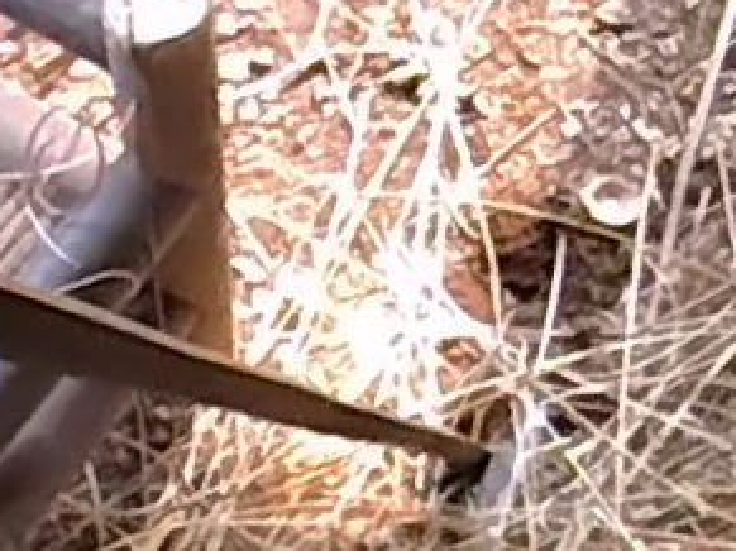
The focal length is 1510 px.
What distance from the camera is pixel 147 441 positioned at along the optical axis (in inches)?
54.42

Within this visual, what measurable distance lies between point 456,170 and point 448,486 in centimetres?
34.6

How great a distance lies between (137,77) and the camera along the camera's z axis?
41.05 inches

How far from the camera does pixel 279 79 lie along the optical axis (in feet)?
5.197

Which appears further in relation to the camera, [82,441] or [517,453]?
[517,453]

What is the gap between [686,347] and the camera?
1427 millimetres

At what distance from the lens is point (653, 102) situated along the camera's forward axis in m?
1.585

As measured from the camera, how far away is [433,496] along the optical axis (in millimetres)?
1344

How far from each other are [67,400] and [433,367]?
0.377 metres

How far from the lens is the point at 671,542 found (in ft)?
4.327

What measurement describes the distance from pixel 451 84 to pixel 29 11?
59.7 cm

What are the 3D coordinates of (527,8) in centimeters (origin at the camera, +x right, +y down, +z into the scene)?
(17.5, -29.3, 164.5)

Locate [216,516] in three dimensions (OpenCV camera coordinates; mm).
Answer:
(-131, 209, 1316)

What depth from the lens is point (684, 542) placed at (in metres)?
1.320

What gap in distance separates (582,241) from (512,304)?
0.332 feet

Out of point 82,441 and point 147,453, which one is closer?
point 82,441

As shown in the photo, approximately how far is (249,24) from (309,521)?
1.869 feet

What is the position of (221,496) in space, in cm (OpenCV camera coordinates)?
(-12.7, 19.2, 132.4)

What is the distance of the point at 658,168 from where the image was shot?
153.5cm

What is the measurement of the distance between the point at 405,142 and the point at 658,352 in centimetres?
33.7
